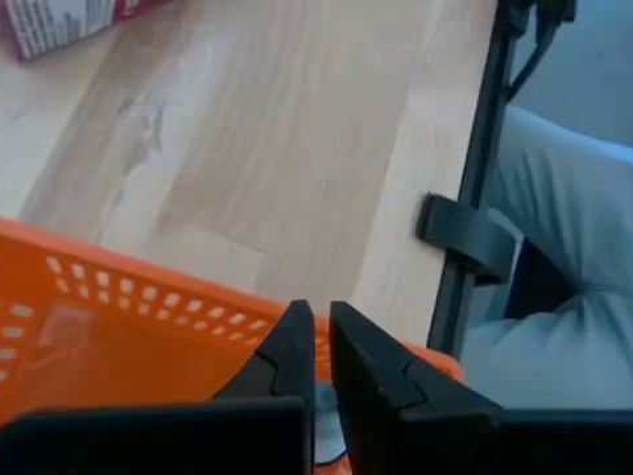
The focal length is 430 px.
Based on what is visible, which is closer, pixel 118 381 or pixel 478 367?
pixel 118 381

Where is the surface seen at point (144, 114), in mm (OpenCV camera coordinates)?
(-71, -51, 171)

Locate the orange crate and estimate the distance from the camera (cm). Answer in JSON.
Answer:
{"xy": [54, 345], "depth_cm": 14.2}

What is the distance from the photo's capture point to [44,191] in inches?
5.91

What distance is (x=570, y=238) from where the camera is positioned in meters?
0.669

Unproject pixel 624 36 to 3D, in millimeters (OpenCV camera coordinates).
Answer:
(1192, -782, 1757)

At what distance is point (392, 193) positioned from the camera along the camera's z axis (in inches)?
8.37

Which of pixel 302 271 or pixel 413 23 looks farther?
pixel 413 23

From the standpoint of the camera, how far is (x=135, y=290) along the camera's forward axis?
12.3 cm

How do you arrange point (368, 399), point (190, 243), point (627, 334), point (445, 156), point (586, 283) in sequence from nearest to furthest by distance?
point (368, 399)
point (190, 243)
point (445, 156)
point (627, 334)
point (586, 283)

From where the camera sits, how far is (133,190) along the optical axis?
0.537 ft

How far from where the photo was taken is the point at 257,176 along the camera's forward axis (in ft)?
0.611

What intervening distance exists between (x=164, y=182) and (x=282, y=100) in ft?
0.225

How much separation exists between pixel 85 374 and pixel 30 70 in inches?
4.63

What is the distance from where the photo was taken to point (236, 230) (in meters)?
0.178

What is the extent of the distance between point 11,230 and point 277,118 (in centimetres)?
12.6

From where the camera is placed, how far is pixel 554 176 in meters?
0.682

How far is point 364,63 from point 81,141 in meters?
0.142
